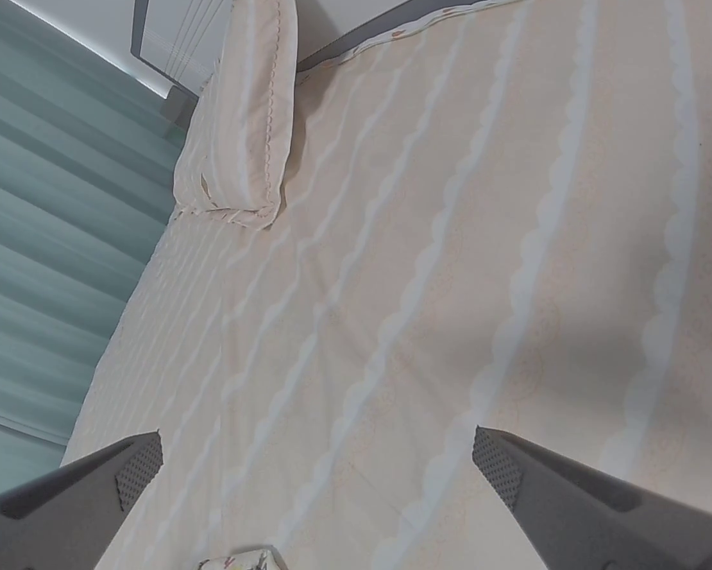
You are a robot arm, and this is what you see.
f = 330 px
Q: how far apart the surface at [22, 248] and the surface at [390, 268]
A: 159.0 cm
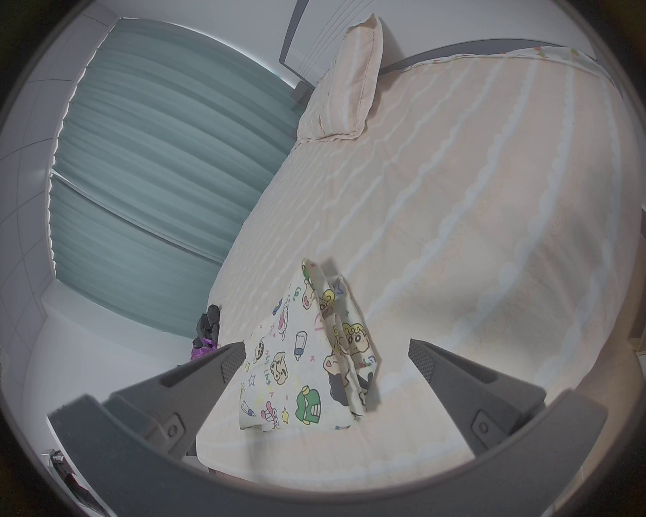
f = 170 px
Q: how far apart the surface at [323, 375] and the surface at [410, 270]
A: 14.4 cm
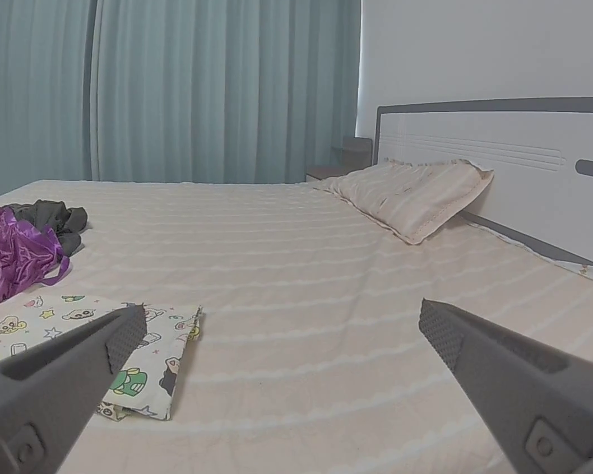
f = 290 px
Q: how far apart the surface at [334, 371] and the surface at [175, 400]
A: 20.7 cm
